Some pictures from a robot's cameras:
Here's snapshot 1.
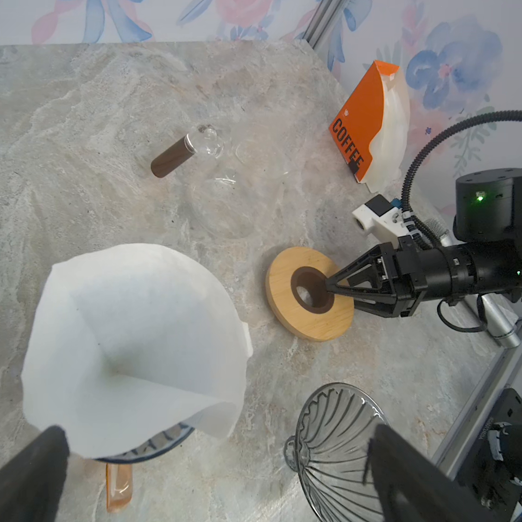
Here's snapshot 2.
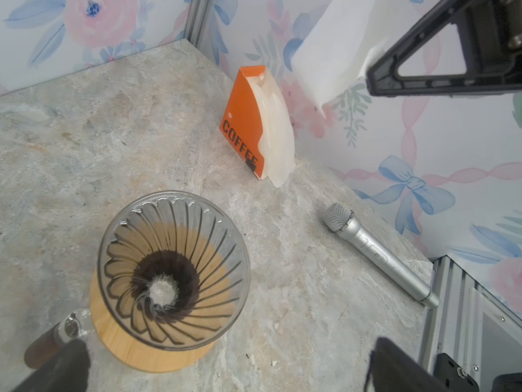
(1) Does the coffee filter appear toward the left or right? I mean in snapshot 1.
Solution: left
